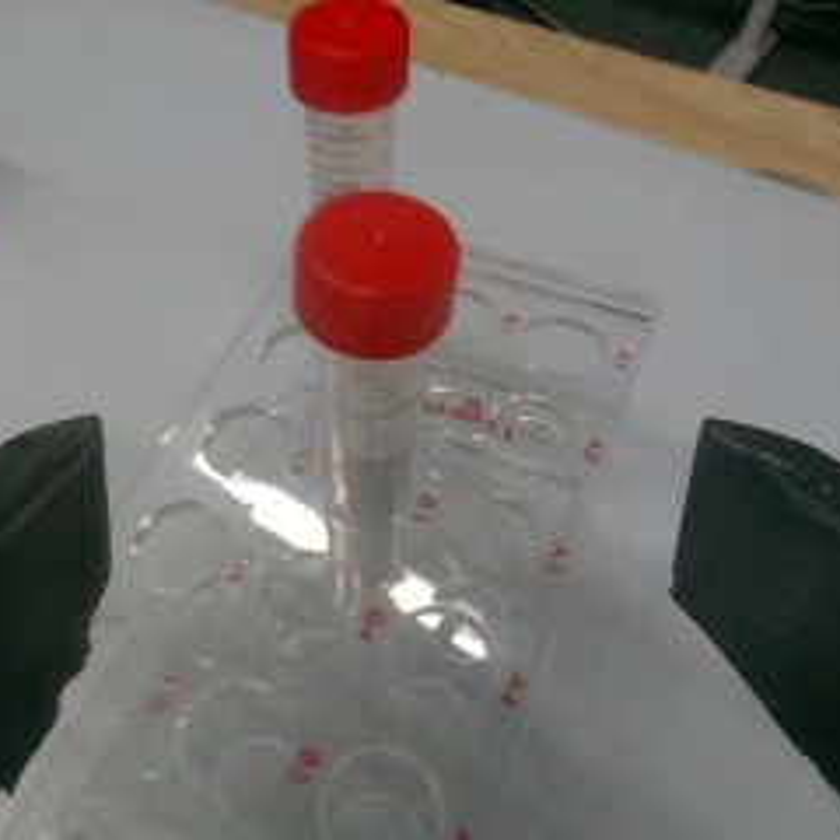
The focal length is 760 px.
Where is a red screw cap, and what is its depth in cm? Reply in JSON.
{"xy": [376, 243], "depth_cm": 9.2}
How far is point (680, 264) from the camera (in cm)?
26.8
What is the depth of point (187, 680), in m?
0.121
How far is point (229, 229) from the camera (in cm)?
28.9
